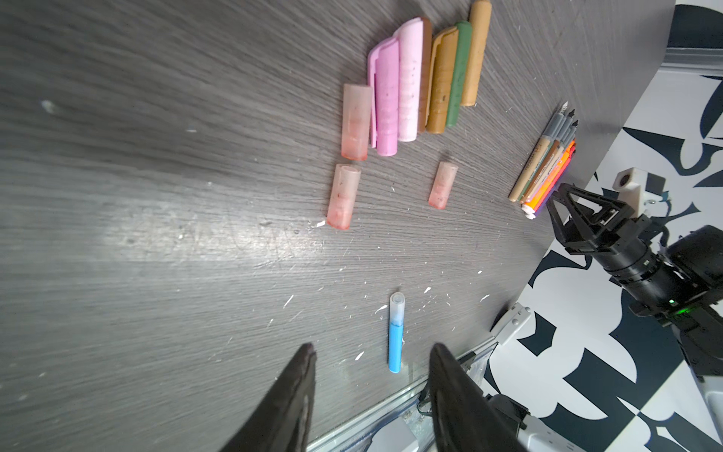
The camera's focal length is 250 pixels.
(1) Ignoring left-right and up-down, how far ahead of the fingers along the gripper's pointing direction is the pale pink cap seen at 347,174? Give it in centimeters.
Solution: around 8.2 centimeters
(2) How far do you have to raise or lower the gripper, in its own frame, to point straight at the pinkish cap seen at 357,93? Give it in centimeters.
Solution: up by 8.2 centimeters
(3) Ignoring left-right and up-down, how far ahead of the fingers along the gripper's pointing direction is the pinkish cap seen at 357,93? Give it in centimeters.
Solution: around 8.0 centimeters
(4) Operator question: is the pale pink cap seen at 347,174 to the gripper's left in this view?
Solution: yep
